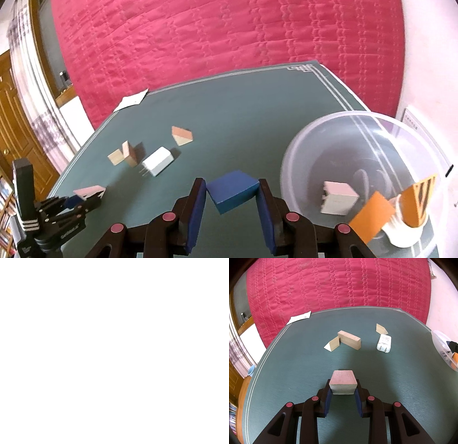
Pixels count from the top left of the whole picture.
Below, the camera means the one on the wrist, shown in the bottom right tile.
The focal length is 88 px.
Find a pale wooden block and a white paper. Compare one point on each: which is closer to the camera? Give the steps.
Pale wooden block: at (343, 381), depth ≈ 9.8 cm
White paper: at (300, 318), depth ≈ 41.7 cm
Compare the depths: 9.8 < 41.7
Answer: pale wooden block
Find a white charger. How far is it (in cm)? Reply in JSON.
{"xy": [384, 345], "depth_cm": 17.5}
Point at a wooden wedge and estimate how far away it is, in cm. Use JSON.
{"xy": [332, 344], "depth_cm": 19.3}
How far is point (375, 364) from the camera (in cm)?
16.6
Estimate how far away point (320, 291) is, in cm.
41.6
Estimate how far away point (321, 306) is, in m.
0.48
